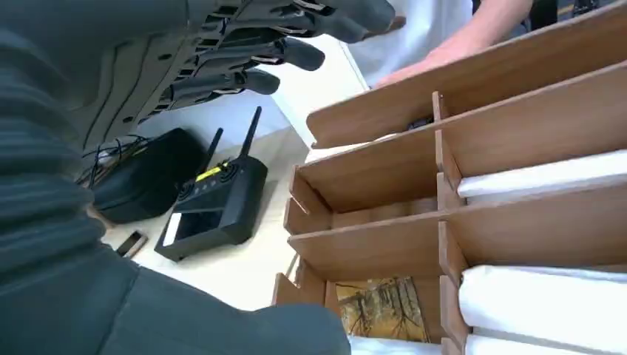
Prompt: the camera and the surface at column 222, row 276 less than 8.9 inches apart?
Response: No.

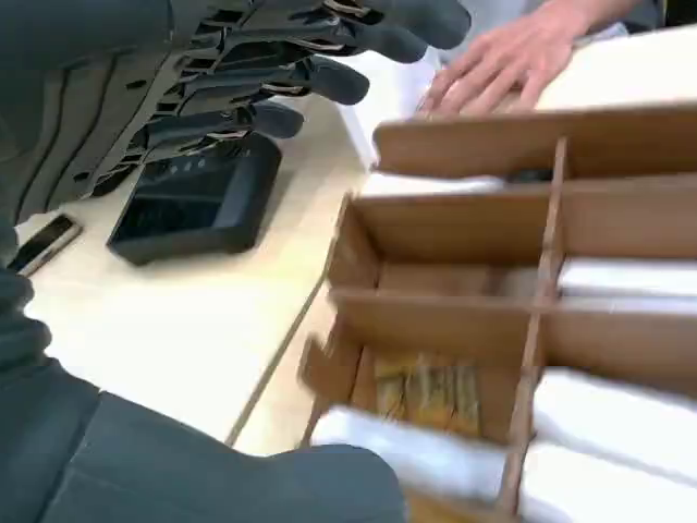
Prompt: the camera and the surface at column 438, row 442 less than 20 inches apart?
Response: Yes.

